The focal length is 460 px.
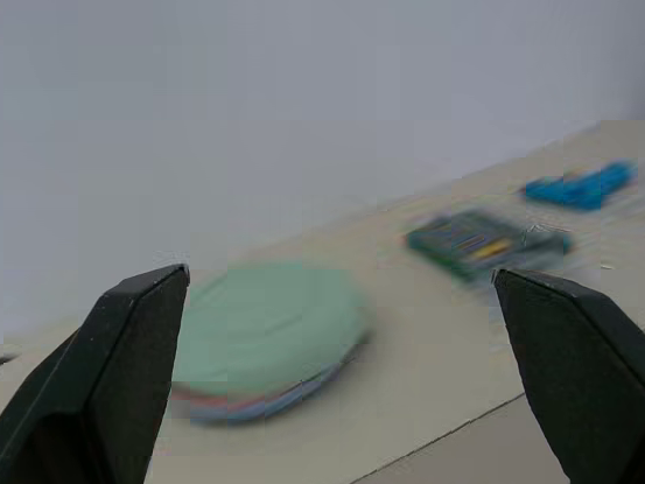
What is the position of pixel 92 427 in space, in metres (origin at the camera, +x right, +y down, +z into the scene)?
(-0.030, 0.025, 0.058)

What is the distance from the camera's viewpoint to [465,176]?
0.732 metres

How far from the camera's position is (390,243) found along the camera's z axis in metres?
0.558

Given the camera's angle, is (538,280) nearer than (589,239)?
Yes

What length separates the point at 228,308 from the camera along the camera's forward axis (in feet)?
1.258

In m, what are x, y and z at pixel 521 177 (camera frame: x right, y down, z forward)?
(0.288, -0.093, 0.678)

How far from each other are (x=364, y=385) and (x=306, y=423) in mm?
54

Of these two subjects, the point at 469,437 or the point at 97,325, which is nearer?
the point at 97,325

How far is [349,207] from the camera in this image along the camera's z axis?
0.673 meters

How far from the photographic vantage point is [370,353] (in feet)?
1.238

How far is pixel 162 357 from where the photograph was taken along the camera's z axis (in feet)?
0.274

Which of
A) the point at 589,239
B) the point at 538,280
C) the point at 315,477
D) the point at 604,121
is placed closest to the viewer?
the point at 538,280

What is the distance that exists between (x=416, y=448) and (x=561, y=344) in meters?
0.236

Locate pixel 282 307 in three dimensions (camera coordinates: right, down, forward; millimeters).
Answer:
(-32, 53, 371)

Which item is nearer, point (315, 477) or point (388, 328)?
point (315, 477)

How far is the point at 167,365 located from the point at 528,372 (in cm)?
7.1

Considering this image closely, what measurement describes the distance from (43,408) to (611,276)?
1.476ft

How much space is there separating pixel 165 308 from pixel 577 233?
0.498 metres

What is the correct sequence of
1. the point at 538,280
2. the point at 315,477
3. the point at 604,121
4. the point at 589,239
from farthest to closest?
1. the point at 604,121
2. the point at 589,239
3. the point at 315,477
4. the point at 538,280

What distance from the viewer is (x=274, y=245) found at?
62.9cm

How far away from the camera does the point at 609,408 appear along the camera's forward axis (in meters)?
0.068

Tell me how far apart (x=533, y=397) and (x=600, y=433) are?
0.76 inches

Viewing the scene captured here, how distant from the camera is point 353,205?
2.216ft
